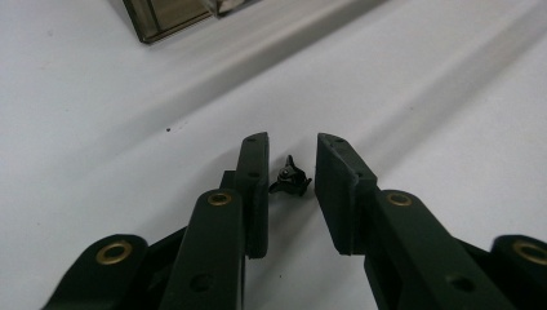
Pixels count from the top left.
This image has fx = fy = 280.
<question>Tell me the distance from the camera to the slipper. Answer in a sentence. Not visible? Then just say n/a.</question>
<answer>n/a</answer>
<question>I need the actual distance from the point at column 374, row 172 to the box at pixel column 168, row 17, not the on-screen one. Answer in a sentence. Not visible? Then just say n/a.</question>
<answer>The 3D distance between the point at column 374, row 172 and the box at pixel column 168, row 17 comes to 4.5 inches.</answer>
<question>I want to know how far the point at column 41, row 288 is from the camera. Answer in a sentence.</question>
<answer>Along the camera's viewing axis, the point at column 41, row 288 is 3.6 inches out.</answer>
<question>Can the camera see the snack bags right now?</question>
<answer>nope</answer>
